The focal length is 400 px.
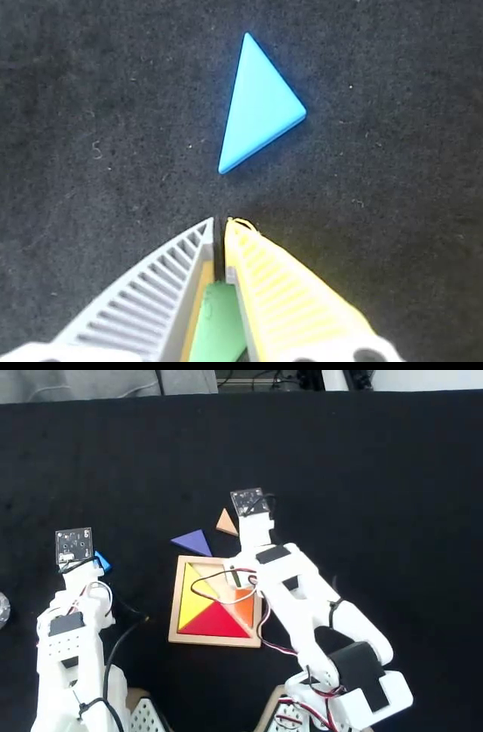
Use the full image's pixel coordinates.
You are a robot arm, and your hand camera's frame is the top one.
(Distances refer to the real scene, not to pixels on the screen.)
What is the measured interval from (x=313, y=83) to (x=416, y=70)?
3.3cm

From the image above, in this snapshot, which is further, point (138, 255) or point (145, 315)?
point (138, 255)

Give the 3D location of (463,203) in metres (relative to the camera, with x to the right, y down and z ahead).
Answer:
(0.070, 0.007, 0.128)

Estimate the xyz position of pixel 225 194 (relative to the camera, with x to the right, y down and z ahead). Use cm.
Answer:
(-0.5, 0.5, 13.4)

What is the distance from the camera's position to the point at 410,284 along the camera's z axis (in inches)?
5.04

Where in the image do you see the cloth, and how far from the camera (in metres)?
(74,70), 0.140 metres

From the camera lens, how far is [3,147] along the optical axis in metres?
0.141

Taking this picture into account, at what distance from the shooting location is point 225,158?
12.6 centimetres

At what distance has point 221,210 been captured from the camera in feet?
0.439

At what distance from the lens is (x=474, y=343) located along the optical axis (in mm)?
126

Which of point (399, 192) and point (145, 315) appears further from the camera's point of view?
point (399, 192)

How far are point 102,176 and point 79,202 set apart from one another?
1.2 cm

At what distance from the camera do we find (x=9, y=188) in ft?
0.460

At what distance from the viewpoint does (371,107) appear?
0.431 feet

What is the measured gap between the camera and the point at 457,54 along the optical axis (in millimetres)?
130

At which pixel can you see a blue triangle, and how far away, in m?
(257, 105), 0.126 m

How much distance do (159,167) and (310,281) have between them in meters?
0.065

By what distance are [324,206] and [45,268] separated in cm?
9.7
